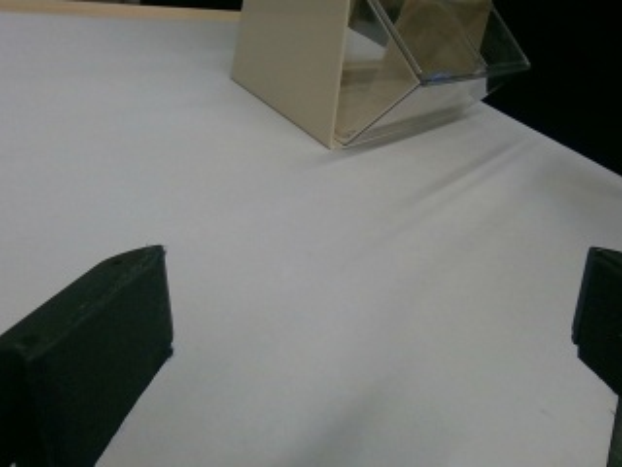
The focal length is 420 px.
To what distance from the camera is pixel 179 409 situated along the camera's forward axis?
6.28 inches

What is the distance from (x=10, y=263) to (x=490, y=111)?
1.789 ft

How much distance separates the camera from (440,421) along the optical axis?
18.3cm

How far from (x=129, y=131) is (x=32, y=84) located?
78 millimetres

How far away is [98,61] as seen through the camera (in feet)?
1.148

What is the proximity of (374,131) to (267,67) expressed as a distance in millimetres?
106

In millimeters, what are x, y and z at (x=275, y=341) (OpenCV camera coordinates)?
(-16, 49, 193)

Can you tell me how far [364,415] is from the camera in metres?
0.177

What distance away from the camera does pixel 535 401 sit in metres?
0.205

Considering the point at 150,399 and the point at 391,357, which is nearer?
the point at 150,399

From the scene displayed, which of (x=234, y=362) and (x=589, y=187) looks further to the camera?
(x=589, y=187)

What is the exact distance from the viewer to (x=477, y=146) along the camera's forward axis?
0.442m

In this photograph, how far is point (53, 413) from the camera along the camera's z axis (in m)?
0.059

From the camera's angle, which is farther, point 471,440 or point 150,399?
point 471,440

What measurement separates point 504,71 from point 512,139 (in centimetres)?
11.9

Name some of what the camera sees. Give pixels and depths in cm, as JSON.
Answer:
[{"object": "case", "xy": [298, 59], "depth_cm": 33.5}]

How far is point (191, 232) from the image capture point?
23.1 centimetres

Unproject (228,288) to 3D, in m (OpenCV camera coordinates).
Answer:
(-0.040, 0.027, 0.209)
